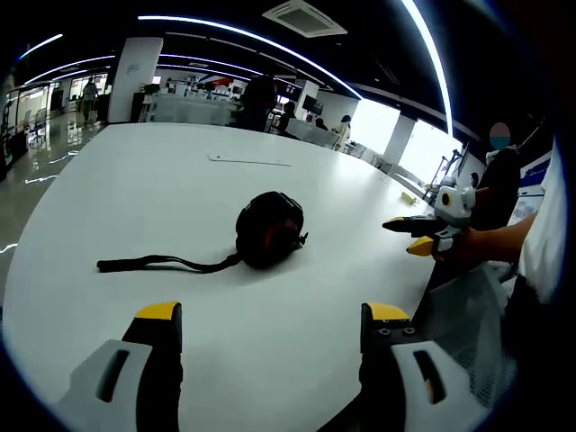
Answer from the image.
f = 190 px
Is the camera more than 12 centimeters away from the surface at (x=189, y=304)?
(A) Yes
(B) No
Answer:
(A) Yes
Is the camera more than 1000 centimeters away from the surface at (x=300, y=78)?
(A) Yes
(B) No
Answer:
(B) No
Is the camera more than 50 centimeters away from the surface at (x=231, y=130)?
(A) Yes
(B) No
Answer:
(A) Yes
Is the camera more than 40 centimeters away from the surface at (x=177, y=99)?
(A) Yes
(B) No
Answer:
(A) Yes
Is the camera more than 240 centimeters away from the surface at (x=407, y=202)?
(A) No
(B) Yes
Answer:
(A) No
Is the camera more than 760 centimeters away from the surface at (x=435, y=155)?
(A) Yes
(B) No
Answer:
(B) No
